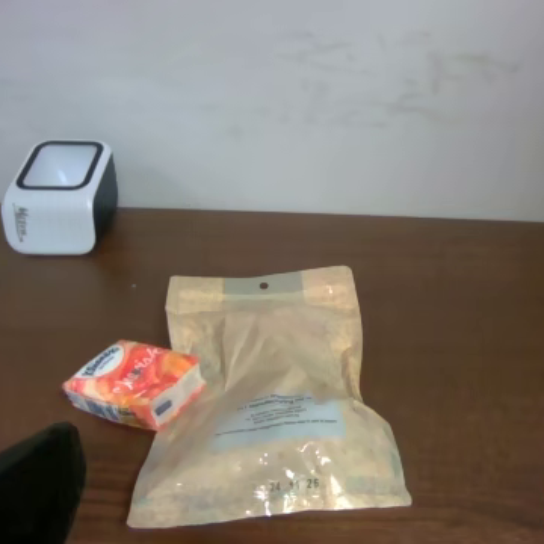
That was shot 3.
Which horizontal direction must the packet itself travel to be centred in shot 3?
right
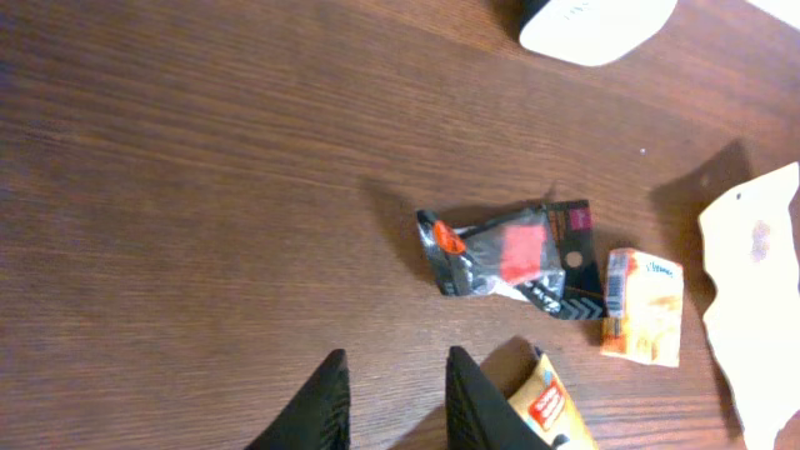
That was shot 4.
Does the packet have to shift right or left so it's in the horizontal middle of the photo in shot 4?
left
